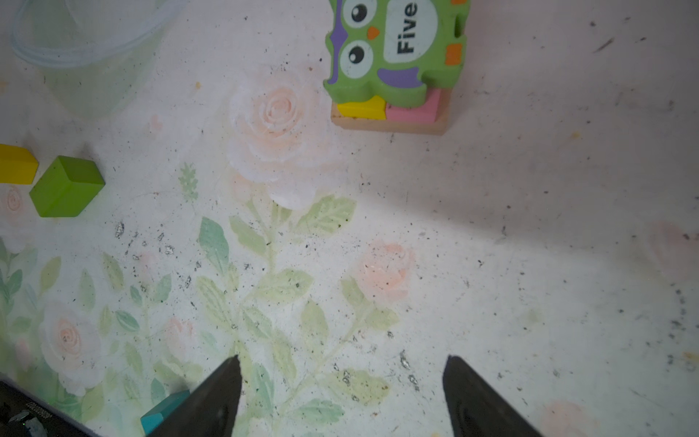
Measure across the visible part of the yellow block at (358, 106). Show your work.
True size ≈ 2.9 cm
Edges: (337, 106), (385, 107)
Size in the image = √((385 - 337)² + (107 - 106)²) = 48 px
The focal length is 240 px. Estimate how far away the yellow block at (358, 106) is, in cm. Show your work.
Depth = focal length · true size / size in the image = 240 · 2.9 / 48 = 14.5 cm
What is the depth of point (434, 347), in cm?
18.7
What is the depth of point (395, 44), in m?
0.120
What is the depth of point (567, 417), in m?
0.167
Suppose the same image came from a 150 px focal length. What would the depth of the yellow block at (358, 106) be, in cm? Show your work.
Depth = focal length · true size / size in the image = 150 · 2.9 / 48 = 9.1 cm
